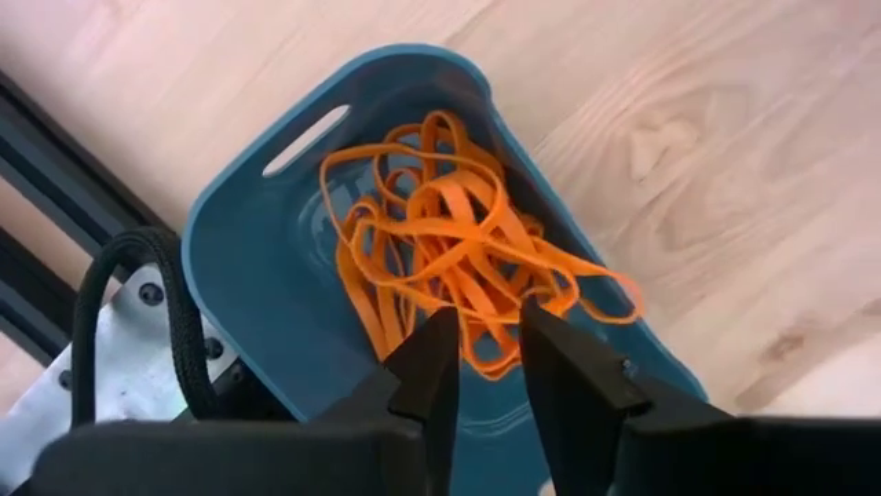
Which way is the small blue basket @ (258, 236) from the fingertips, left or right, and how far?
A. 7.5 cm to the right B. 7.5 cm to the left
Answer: B
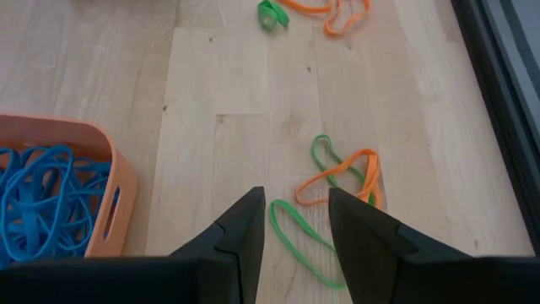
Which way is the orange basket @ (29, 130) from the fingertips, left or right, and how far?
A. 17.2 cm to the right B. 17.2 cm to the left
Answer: B
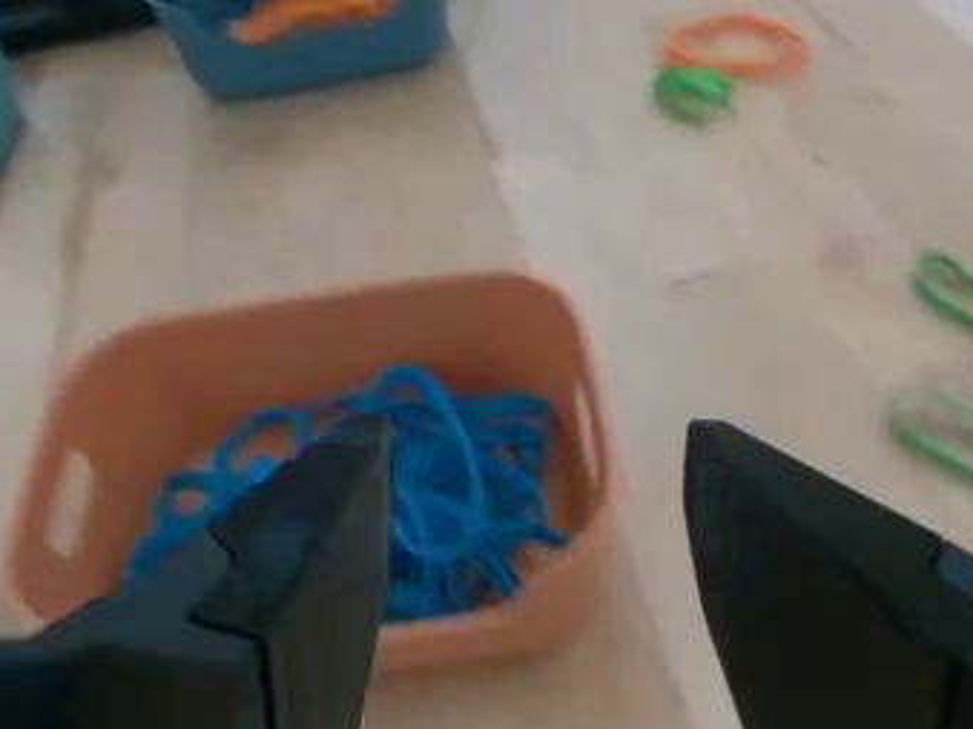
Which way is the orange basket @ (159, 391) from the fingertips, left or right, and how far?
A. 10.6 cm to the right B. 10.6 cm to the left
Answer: B
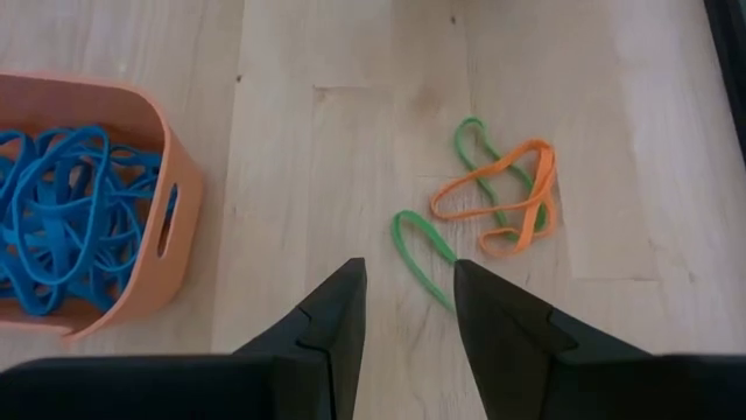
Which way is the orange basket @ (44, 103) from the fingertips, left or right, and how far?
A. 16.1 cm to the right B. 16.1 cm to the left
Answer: B
